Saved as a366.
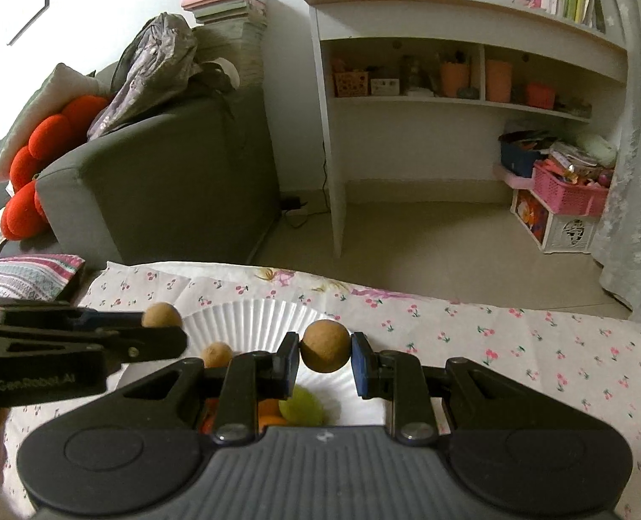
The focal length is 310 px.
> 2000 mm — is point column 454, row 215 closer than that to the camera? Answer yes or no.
yes
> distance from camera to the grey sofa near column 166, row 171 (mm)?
511 mm
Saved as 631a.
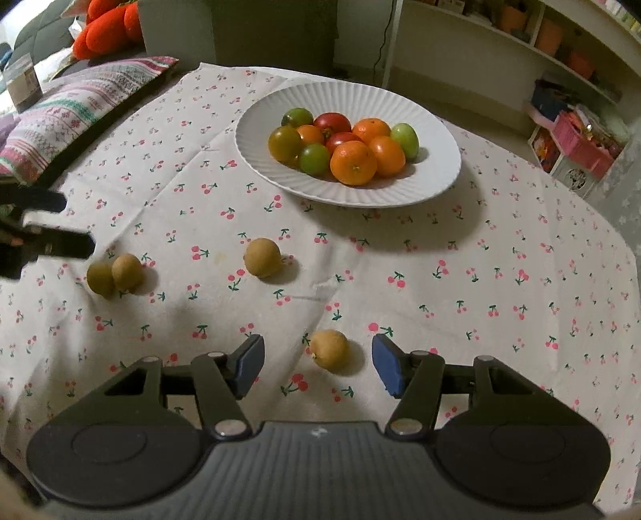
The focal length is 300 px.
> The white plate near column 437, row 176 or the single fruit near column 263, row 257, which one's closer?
the single fruit
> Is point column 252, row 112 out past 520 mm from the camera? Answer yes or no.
no
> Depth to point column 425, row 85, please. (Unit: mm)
1046 mm
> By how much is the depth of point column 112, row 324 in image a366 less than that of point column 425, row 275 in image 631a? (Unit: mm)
72 mm
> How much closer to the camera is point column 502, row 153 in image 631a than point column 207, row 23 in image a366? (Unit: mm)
369 mm
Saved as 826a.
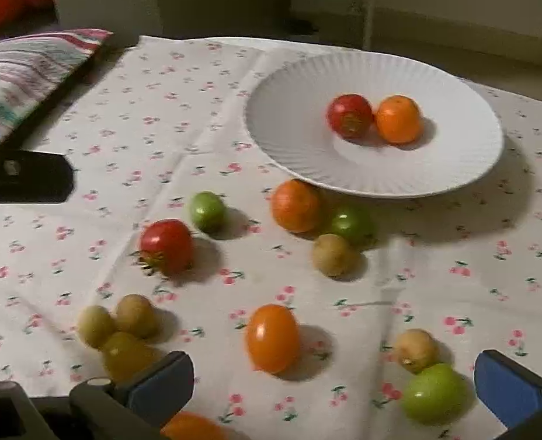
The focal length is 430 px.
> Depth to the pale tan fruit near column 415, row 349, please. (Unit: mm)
221 mm
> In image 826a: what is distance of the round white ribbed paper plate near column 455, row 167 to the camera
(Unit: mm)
300 mm
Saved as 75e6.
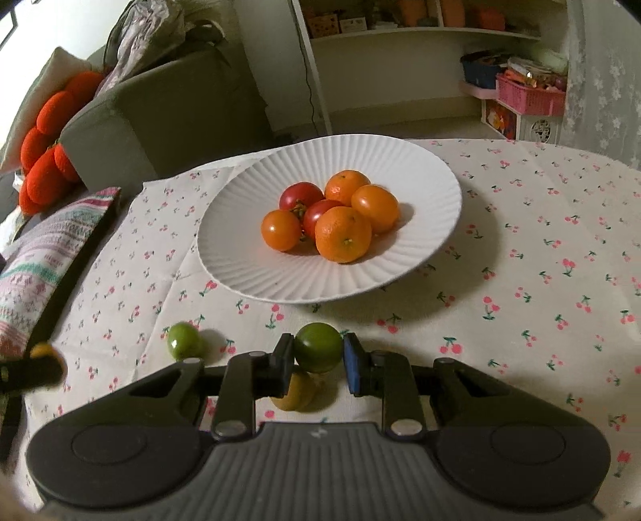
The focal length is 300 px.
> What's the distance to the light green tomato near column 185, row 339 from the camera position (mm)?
189 mm
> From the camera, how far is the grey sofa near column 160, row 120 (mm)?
422 mm
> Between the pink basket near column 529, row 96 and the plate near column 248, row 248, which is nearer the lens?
the plate
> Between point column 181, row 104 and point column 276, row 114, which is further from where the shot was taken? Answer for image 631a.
point column 181, row 104
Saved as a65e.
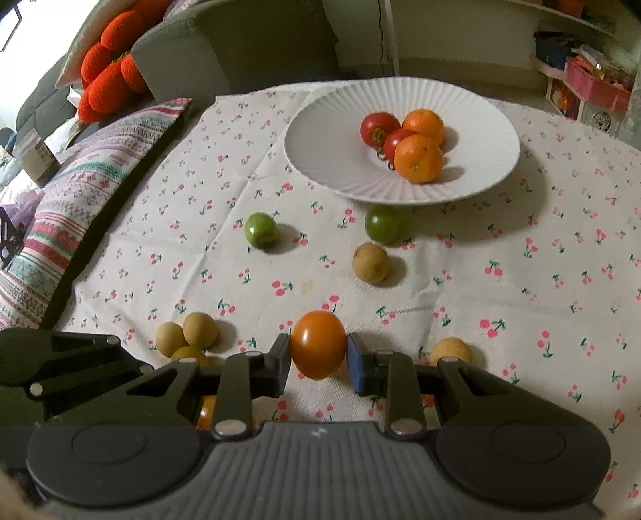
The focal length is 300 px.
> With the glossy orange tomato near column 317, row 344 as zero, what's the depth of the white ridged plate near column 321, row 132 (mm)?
139 mm
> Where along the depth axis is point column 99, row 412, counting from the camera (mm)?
50 mm
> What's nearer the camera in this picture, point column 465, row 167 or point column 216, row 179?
point column 465, row 167
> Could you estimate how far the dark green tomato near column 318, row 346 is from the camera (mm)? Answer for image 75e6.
129 mm
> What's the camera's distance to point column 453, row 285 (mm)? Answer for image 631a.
219 mm
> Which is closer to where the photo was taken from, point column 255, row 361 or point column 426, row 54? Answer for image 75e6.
point column 255, row 361
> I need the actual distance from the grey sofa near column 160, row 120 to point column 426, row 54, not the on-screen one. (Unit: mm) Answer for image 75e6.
1100 mm
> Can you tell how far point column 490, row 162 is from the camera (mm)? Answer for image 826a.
284 mm
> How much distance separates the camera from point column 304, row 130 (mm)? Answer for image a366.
1077 mm
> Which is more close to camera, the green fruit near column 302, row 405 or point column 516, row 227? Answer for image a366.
the green fruit near column 302, row 405
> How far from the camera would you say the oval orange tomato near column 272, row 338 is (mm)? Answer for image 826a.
222 mm
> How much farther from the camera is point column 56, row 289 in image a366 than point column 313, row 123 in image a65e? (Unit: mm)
83 mm
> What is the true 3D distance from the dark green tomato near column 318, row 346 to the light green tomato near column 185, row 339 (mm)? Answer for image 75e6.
112 mm
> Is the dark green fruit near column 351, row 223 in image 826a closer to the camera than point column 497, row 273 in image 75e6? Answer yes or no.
no
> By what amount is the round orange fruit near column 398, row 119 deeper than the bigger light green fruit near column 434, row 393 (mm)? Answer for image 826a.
138 mm
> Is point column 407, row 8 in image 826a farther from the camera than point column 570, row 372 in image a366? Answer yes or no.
yes
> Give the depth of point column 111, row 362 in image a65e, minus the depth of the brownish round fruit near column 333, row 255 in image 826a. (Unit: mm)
-145 mm
